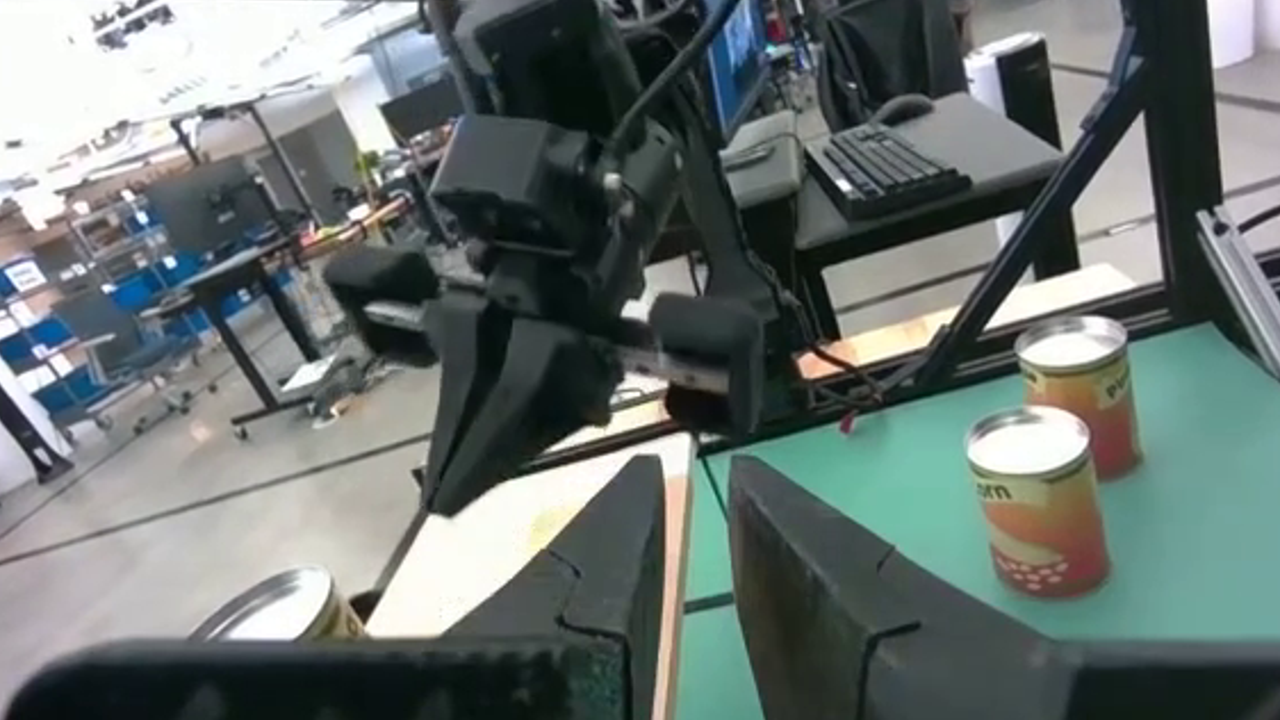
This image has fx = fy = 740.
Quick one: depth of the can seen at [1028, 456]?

42.5 centimetres.

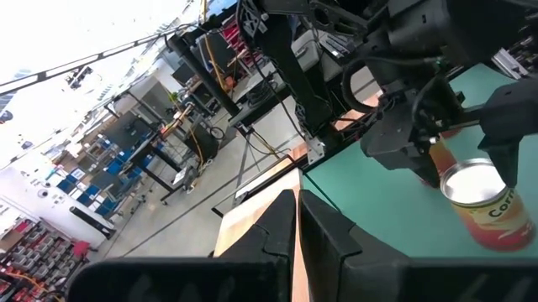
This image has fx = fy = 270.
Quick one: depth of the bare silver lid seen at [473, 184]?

30.8 centimetres.

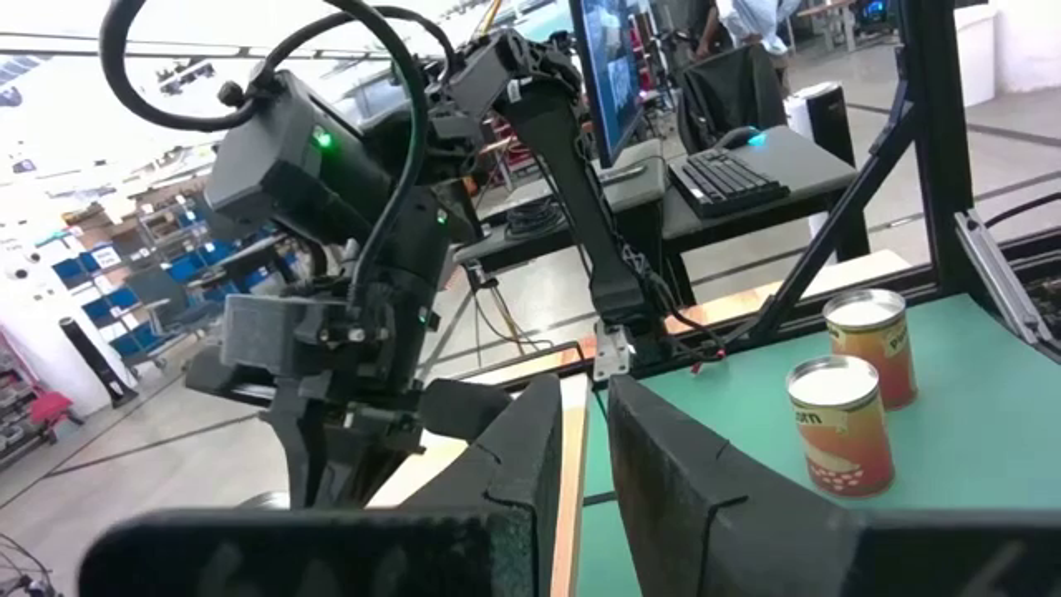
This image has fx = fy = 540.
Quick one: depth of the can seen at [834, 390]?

42.4 centimetres.

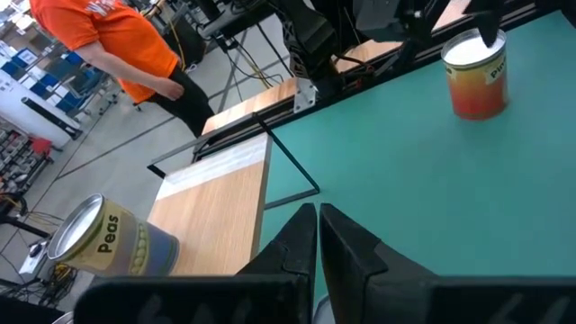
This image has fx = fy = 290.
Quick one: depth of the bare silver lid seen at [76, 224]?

27.8 centimetres.

